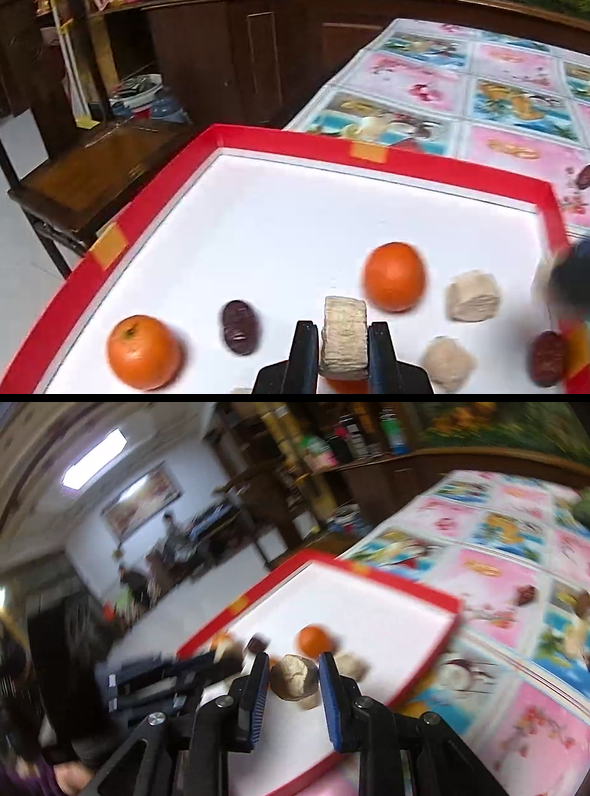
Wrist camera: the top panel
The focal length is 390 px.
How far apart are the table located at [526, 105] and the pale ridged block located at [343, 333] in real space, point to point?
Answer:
423 millimetres.
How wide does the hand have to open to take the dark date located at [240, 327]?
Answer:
19 millimetres.
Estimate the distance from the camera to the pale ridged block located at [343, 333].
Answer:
112 millimetres.
